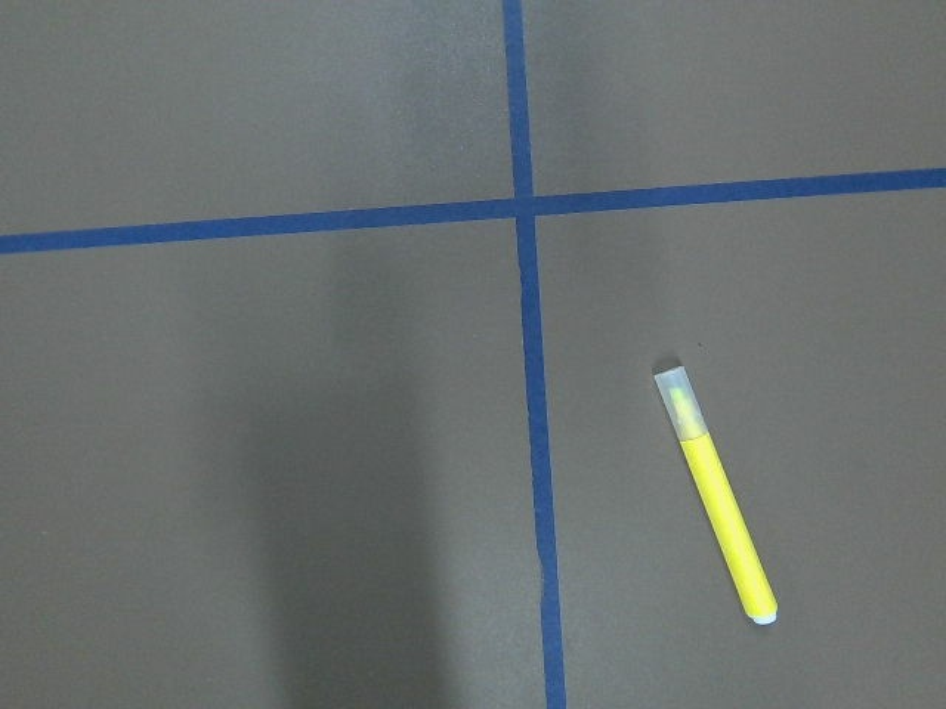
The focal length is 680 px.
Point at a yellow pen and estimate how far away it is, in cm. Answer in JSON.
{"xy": [747, 572], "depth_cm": 34.5}
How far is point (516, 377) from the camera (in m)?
0.358
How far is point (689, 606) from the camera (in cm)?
35.3
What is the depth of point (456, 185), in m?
0.361
